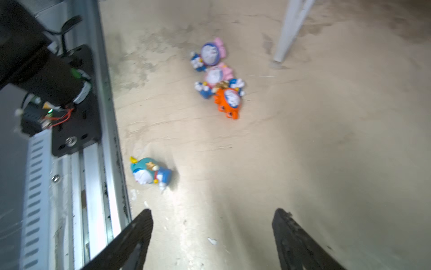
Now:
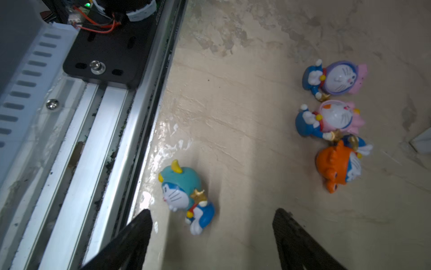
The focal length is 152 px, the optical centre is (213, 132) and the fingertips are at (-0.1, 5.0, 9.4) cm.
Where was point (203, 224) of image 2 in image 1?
[166, 181]
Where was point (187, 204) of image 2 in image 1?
[149, 175]
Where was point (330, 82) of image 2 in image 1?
[205, 59]
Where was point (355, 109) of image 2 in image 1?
[223, 65]
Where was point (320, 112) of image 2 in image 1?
[205, 79]
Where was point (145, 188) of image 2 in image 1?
[131, 187]
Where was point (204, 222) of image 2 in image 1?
[165, 179]
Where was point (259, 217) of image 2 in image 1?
[202, 160]
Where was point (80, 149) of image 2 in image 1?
[84, 194]
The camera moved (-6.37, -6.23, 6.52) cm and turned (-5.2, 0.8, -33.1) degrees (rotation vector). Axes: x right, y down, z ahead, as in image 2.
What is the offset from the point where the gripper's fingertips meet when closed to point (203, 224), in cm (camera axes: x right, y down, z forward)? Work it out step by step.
Match in image 1: (166, 181)
Lens distortion: small
Corrected for the turn = (166, 181) rotated by (5.2, -0.8, 33.1) degrees = (149, 134)
Shift in y = 134 - 224 = -90 px
Pixels from centre = 134 - 132 = 2 px
Depth = (focal length * move down - pixels from centre * move ahead) / shift = (152 * (-6.23) - 2 * 6.52) / (-90) = (-946.96 - 13.04) / (-90) = -960 / (-90) = 10.7 cm
Right of the camera ~ -0.7 cm
Down from the camera ~ 6.0 cm
From the fingertips = (right, down, depth) - fingertips = (-0.7, 6.0, 10.7) - (-0.1, 5.0, 9.4) = (-0.6, 1.0, 1.3) cm
Would closing now pinch that exact spot? maybe
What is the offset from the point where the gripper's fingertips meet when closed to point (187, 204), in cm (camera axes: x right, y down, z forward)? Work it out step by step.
Match in image 1: (149, 175)
Lens distortion: small
Corrected for the turn = (149, 175) rotated by (5.2, -0.8, 33.1) degrees = (138, 119)
Shift in y = 119 - 204 = -85 px
Pixels from centre = 119 - 132 = -13 px
Depth = (focal length * move down - pixels from centre * move ahead) / shift = (152 * (-6.23) - (-13) * 6.52) / (-85) = (-946.96 - (-84.76)) / (-85) = -862.2 / (-85) = 10.1 cm
Right of the camera ~ -1.7 cm
Down from the camera ~ 4.4 cm
From the fingertips = (right, down, depth) - fingertips = (-1.7, 4.4, 10.1) - (-0.1, 5.0, 9.4) = (-1.6, -0.6, 0.7) cm
Would closing now pinch that exact spot? maybe
